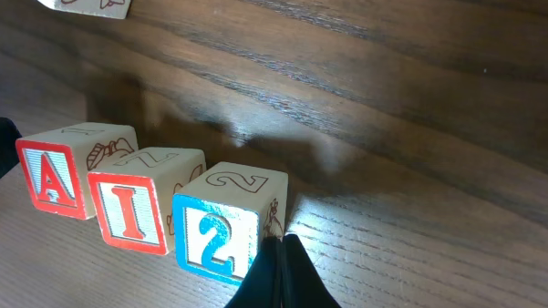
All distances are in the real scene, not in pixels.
1. Give an estimate of the distance between point column 289, row 160 and point column 140, row 119. Tell me briefly.
That's roughly 2.6 in.
2. Does point column 140, row 119 appear deeper in the image than point column 187, row 9? Write 1 for yes and 0 for no.
1
3. Does point column 515, row 200 lie farther from the camera than point column 89, row 245? Write 1 for yes and 0 for no.
0
4. is point column 289, row 160 nearer to camera compared to point column 54, row 220
Write 1 for yes and 0 for no.
1
5. Point column 480, row 260 — depth? Tell me briefly.
3.8 in or so.
